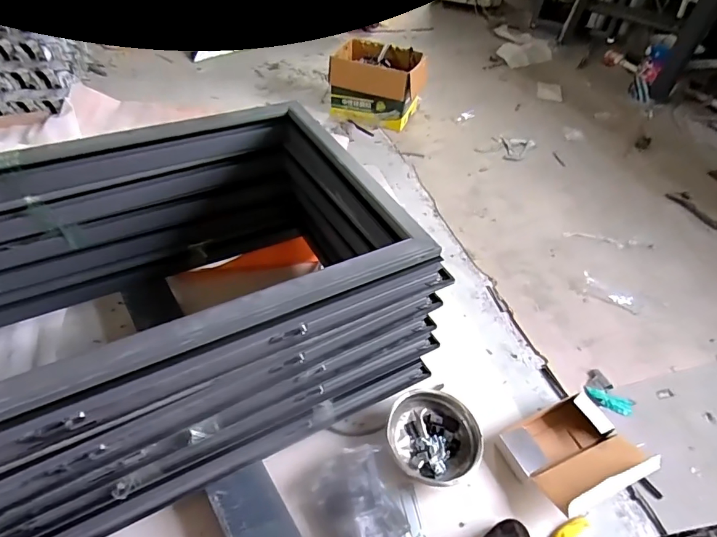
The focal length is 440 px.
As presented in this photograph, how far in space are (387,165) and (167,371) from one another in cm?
125.6

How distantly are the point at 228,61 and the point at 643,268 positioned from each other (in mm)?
2010

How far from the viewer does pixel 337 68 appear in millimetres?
1714

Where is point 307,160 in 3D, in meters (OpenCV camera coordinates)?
(-0.107, -0.228, 0.922)

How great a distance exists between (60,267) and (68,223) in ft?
0.41

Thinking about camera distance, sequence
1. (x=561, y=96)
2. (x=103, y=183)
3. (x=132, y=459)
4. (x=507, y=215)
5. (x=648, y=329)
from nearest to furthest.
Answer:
(x=132, y=459), (x=103, y=183), (x=648, y=329), (x=507, y=215), (x=561, y=96)

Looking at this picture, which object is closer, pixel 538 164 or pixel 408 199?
pixel 408 199

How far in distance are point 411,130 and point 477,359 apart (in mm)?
1097

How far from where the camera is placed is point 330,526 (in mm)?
756

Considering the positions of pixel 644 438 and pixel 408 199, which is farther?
pixel 408 199

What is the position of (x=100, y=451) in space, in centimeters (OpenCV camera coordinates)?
(-31.8, 22.6, 54.0)

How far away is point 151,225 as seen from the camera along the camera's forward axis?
978 mm

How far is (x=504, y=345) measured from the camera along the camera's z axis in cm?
109.3

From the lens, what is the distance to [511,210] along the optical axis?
4.937ft

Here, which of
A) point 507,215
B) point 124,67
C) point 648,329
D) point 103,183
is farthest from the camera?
point 124,67

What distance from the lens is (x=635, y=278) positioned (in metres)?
1.27

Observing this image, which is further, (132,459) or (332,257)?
(332,257)

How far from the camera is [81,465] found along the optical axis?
532 mm

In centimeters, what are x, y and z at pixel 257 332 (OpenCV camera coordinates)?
(-13.0, 8.2, 56.1)

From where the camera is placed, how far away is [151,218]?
968 millimetres

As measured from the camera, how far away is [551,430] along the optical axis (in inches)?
36.77

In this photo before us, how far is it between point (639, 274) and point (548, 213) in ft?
1.14

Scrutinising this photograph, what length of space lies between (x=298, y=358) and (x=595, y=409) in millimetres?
668
